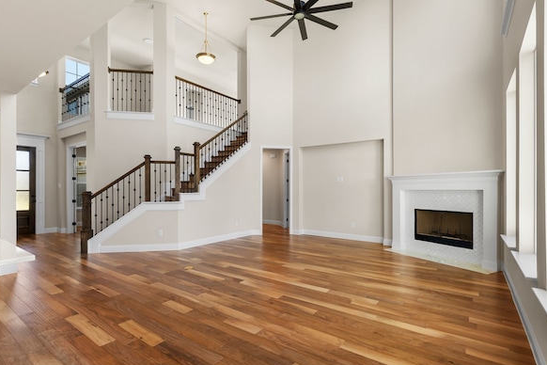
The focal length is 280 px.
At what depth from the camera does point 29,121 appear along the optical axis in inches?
292

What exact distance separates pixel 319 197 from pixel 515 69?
4.36 m

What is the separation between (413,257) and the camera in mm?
4638

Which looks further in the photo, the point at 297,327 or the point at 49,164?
the point at 49,164

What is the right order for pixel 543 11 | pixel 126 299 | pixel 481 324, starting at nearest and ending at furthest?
pixel 543 11 → pixel 481 324 → pixel 126 299

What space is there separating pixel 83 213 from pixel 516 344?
19.7ft

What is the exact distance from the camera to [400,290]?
3.13m

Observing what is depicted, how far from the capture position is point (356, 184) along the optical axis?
6243 millimetres

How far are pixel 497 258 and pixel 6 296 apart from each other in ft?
20.0

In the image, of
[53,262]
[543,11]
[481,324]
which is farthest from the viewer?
[53,262]

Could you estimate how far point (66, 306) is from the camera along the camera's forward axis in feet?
8.96

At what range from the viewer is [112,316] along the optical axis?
2487 mm

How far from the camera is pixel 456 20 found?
476 cm

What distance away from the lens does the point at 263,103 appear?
705 cm

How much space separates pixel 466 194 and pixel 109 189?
6945 mm

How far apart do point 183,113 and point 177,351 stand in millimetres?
6709

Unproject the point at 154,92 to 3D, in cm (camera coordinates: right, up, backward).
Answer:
(-276, 208, -659)

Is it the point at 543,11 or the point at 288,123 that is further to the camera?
the point at 288,123

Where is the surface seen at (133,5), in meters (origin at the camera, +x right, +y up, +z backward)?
(-3.17, 4.03, -6.47)

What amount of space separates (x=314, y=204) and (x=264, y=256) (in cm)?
254

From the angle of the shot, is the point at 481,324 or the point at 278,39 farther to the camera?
the point at 278,39

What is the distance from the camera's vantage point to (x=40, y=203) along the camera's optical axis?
7.55 meters

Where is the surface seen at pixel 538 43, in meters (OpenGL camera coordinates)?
(1.71, 0.89, -1.82)
